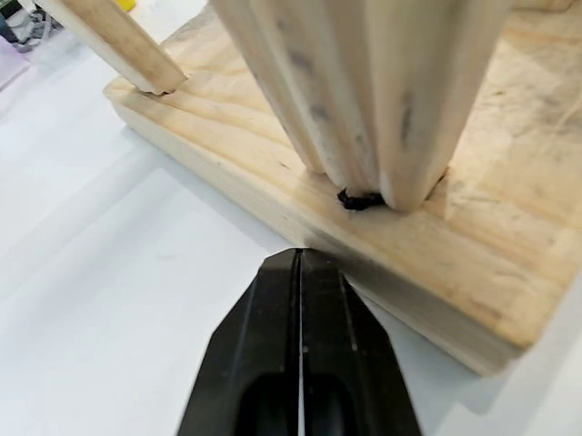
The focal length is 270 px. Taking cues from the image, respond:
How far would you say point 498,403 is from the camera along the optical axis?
73mm

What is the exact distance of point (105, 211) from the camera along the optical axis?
0.17 meters

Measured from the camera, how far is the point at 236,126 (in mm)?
111

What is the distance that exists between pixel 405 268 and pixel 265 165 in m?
0.06

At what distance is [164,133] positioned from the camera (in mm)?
146

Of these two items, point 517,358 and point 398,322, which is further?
point 398,322

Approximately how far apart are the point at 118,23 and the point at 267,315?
0.16m

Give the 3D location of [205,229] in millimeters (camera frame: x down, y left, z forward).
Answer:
(-4, 45, 134)

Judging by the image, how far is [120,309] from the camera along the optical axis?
12.5 centimetres

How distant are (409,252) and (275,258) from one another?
0.126 feet

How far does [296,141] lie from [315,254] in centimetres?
3.5

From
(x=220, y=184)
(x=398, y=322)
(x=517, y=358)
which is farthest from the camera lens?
(x=220, y=184)

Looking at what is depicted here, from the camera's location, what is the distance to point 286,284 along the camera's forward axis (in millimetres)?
72

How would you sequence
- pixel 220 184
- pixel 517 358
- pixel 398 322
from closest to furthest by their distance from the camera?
pixel 517 358, pixel 398 322, pixel 220 184

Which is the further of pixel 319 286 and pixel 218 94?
pixel 218 94

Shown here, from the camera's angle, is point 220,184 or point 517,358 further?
point 220,184

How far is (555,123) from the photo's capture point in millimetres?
71

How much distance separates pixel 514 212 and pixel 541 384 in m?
0.05

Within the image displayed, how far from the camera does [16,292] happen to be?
0.511 feet

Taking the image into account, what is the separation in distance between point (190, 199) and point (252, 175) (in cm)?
6.7

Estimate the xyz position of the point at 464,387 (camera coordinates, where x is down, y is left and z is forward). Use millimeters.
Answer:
(42, -46, 76)

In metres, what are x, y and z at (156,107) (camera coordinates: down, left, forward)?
(-0.072, 0.078, 0.154)

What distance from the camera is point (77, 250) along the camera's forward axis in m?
0.16
